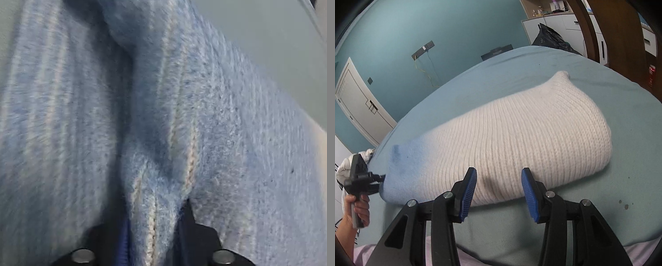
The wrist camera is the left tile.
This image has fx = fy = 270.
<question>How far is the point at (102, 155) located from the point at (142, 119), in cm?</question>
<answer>2.9</answer>
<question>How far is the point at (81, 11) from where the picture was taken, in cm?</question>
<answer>15.5</answer>
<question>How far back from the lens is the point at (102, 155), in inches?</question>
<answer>5.3</answer>
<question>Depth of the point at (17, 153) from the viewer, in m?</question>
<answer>0.119</answer>
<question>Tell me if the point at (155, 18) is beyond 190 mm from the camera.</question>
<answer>No.</answer>
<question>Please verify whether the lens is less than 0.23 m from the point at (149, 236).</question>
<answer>Yes.</answer>
